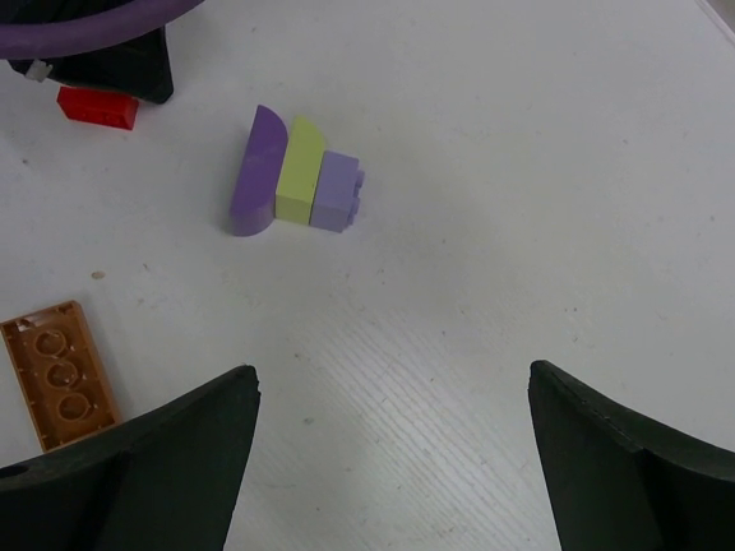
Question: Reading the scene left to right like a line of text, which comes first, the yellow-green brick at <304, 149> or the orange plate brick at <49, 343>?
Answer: the orange plate brick

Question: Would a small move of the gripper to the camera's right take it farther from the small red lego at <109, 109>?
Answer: yes

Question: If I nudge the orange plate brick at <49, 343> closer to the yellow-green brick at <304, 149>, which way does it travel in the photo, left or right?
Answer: right

